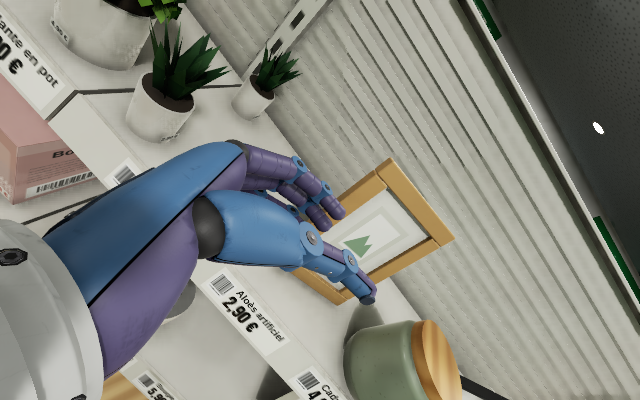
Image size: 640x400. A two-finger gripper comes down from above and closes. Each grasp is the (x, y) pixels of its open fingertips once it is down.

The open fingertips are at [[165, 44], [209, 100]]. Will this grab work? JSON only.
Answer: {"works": true}

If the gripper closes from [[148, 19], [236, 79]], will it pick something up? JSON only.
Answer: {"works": false, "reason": "misses"}

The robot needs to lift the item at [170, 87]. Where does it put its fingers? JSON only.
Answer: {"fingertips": [[143, 43], [225, 101]]}

